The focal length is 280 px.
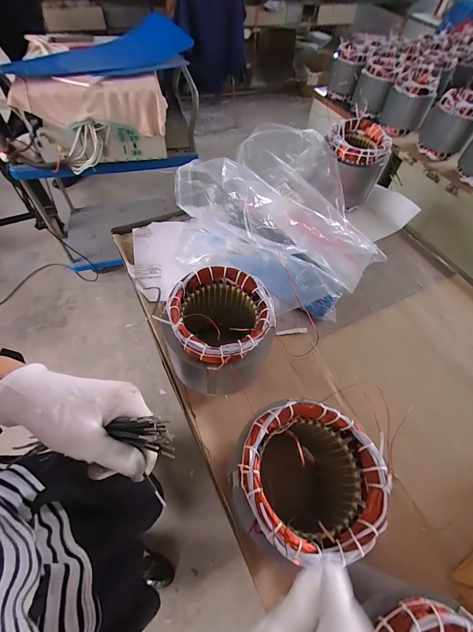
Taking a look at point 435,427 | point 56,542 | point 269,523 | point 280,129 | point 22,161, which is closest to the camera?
point 269,523

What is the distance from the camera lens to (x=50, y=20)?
1.829m

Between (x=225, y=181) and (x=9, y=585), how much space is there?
0.517m

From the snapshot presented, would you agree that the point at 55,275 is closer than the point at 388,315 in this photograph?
No

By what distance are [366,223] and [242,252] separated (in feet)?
1.473

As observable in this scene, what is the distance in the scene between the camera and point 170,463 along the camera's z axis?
1.144 metres

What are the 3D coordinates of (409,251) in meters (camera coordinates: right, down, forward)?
(0.414, -0.154, 0.678)

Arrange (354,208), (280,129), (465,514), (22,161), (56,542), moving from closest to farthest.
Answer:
(56,542) → (465,514) → (280,129) → (354,208) → (22,161)

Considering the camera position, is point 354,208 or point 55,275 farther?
point 55,275

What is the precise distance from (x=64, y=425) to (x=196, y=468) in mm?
1067

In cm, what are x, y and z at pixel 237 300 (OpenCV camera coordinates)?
(0.1, -2.4, 43.7)

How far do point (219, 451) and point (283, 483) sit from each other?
0.156 m

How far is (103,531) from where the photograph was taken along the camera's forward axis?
56.5 cm

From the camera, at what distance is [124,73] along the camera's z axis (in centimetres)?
98.2

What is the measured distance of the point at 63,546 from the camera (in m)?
0.318

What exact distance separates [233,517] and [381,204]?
75.8cm

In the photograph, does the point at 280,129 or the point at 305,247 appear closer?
the point at 305,247

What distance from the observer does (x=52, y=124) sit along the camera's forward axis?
2.969 feet

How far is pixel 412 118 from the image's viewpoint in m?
1.115

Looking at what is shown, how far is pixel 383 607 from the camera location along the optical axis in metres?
0.238

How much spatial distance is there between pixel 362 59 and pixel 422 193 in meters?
0.681

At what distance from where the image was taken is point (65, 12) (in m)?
1.741

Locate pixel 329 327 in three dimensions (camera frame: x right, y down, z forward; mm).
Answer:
(184, 23, 561)
